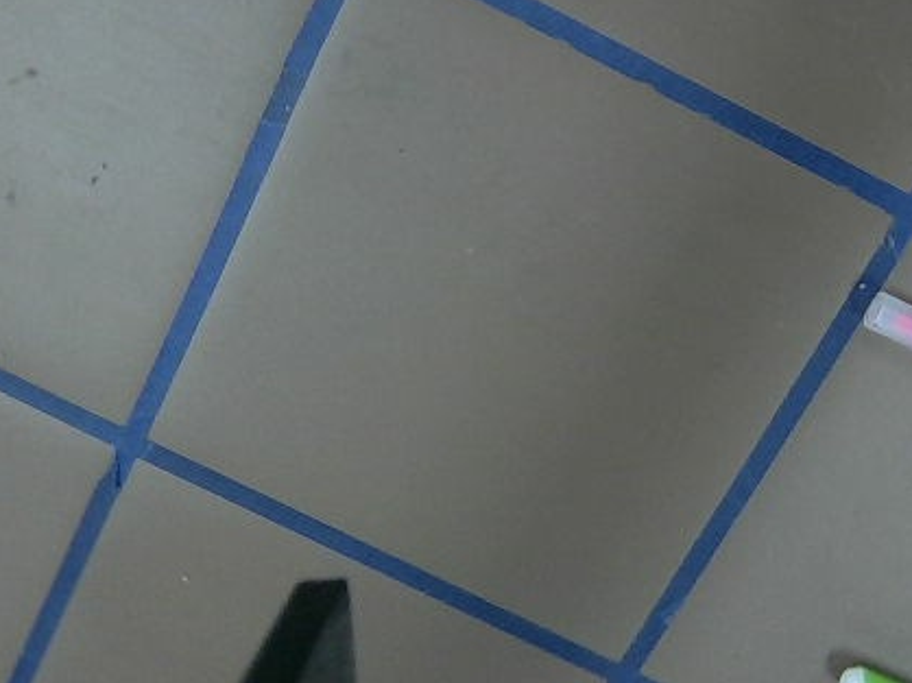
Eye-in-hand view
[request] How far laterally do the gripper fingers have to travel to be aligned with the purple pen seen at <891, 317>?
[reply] right 111mm
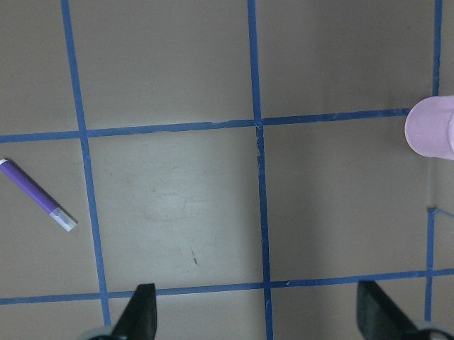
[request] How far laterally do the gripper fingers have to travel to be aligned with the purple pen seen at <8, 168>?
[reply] left 315mm
